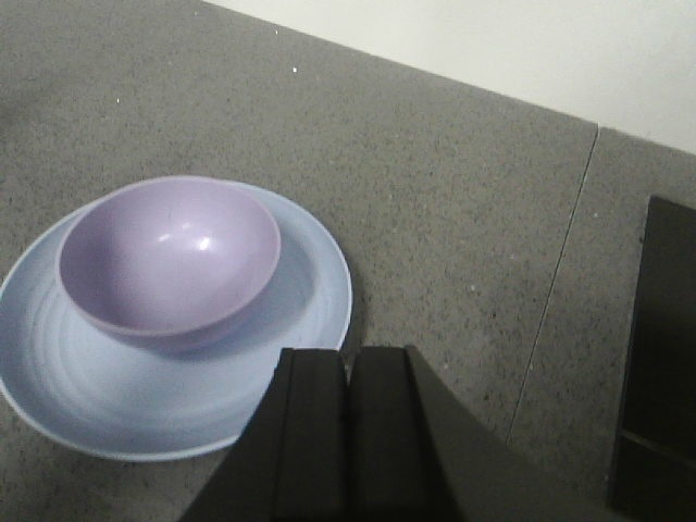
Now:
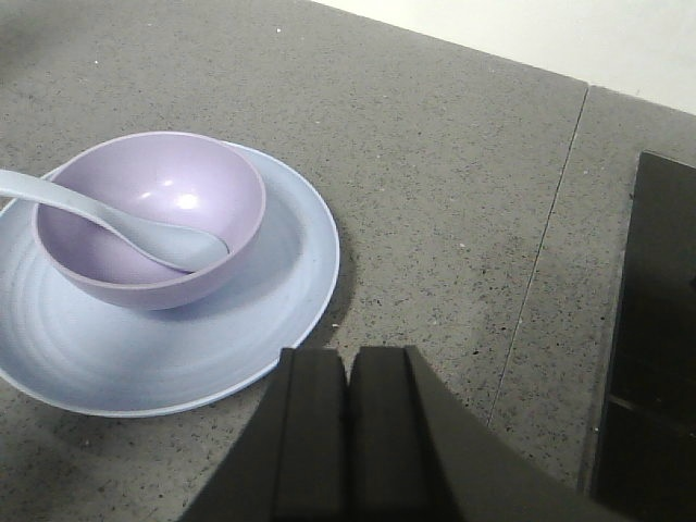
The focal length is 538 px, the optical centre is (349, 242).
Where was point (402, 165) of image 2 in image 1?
[414, 206]
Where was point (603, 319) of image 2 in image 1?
[613, 365]
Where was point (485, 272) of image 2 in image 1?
[495, 316]
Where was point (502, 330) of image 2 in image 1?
[513, 375]
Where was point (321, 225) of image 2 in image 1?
[334, 267]
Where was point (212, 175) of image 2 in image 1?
[229, 217]
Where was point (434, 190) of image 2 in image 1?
[445, 232]
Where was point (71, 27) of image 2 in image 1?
[94, 66]
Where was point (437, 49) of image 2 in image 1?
[449, 89]
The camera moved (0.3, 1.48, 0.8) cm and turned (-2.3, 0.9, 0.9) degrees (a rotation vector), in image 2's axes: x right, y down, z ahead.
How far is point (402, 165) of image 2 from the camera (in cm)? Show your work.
Match in image 1: (414, 206)
Lens distortion: small
Corrected for the turn = (414, 206) rotated by (2.3, -0.9, -0.9) degrees = (405, 183)
Parallax in y = 183 - 165 = 18 px
Pixels from centre = 183 - 242 = -59 px
Depth = (focal length * move down - pixels from centre * move ahead) / parallax = (538 * 1.48 - (-59) * 0.8) / 18 = (796.24 - (-47.2)) / 18 = 843.44 / 18 = 46.9 cm
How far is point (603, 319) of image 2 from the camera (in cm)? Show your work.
Match in image 1: (613, 365)
Lens distortion: small
Corrected for the turn = (613, 365) rotated by (2.3, -0.9, -0.9) degrees = (602, 338)
Parallax in y = 338 - 319 = 19 px
Pixels from centre = 338 - 242 = 96 px
Depth = (focal length * move down - pixels from centre * move ahead) / parallax = (538 * 1.48 - 96 * 0.8) / 19 = (796.24 - 76.8) / 19 = 719.44 / 19 = 37.9 cm
